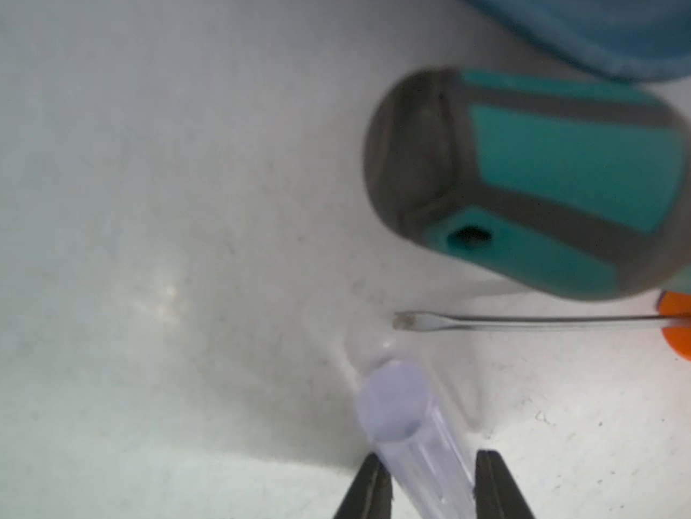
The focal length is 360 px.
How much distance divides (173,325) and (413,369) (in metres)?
0.048

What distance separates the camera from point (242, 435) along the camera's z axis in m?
0.085

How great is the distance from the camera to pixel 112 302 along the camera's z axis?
0.218 ft

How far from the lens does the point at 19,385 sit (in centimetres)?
7.2

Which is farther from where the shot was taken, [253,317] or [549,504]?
[549,504]

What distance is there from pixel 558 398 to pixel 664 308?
0.036 meters

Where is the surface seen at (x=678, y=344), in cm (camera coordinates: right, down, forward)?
(8.3, 2.0, 7.6)

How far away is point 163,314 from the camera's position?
69 mm

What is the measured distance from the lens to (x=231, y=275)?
0.218ft

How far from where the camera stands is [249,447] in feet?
0.285

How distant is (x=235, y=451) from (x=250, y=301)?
38mm

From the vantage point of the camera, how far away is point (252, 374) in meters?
0.077

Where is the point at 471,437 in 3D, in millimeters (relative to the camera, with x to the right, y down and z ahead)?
(35, 46, 96)

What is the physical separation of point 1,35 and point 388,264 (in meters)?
0.055

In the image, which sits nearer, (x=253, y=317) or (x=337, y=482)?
(x=253, y=317)

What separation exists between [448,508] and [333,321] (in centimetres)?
6.3

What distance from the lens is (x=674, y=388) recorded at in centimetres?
10.0

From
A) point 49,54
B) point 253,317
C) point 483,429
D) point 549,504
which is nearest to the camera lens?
point 49,54

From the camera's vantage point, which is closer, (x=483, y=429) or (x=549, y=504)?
(x=483, y=429)

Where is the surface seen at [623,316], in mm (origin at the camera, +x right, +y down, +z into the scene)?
(73, 14, 83)

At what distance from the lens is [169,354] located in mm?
73

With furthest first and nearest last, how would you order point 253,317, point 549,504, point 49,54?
point 549,504
point 253,317
point 49,54
